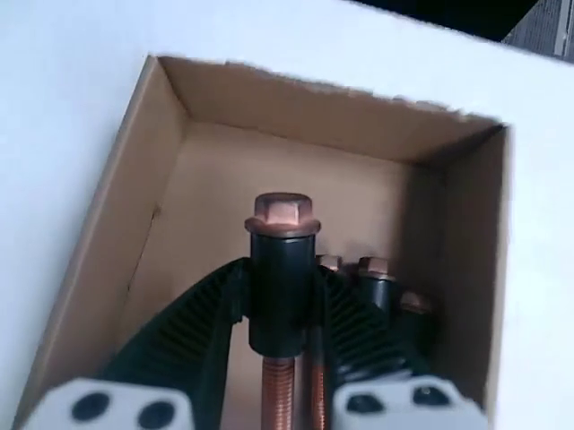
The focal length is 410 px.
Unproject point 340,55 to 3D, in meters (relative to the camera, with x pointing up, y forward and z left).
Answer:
(0.092, 0.240, -0.034)

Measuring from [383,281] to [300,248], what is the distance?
0.09 metres

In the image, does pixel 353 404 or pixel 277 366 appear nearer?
pixel 353 404

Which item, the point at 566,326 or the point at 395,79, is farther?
the point at 395,79

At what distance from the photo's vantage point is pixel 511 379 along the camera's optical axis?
19.3cm

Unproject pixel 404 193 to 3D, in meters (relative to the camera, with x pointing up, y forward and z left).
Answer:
(0.009, 0.215, -0.064)

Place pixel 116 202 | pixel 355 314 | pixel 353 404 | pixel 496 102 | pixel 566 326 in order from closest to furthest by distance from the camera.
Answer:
pixel 353 404
pixel 355 314
pixel 116 202
pixel 566 326
pixel 496 102

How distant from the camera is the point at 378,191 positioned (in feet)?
0.71

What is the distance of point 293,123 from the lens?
208 mm

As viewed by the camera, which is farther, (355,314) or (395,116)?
(395,116)

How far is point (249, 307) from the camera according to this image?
123 millimetres

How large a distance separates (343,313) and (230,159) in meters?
0.13

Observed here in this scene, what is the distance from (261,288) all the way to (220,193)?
0.10 m

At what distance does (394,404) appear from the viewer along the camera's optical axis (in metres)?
0.07

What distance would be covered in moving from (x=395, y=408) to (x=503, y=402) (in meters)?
0.15

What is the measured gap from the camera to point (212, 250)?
206 millimetres

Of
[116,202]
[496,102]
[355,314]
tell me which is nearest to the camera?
[355,314]

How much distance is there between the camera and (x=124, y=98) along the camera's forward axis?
23.0cm

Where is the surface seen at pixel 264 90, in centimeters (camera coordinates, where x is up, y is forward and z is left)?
(5.6, 18.8, 0.9)

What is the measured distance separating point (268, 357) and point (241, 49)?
183mm

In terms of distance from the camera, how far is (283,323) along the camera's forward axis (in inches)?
4.66

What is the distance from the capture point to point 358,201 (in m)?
0.21

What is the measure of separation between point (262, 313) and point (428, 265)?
0.382 feet
